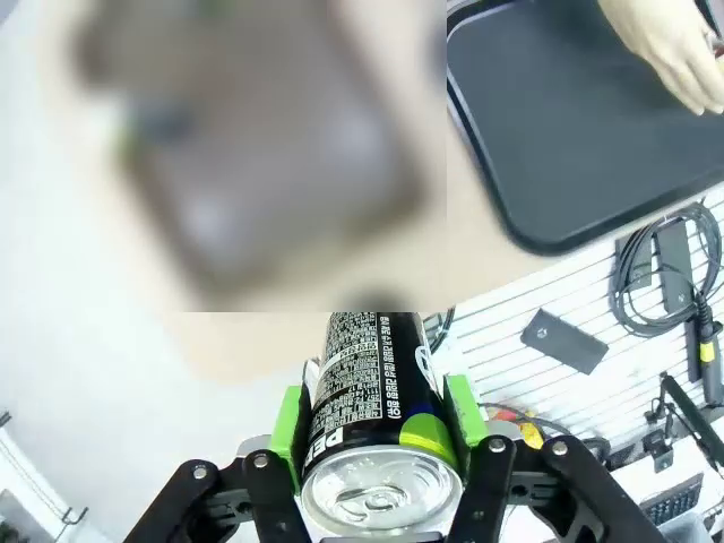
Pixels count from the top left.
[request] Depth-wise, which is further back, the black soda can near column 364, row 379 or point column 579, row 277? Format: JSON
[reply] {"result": "point column 579, row 277"}
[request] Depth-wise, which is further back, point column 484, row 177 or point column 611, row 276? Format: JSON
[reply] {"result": "point column 611, row 276"}
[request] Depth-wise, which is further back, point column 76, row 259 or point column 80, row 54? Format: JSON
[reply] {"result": "point column 76, row 259"}
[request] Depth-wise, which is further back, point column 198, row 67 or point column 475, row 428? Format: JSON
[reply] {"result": "point column 198, row 67"}
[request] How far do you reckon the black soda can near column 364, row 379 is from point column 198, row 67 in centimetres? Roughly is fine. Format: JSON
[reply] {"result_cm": 38}
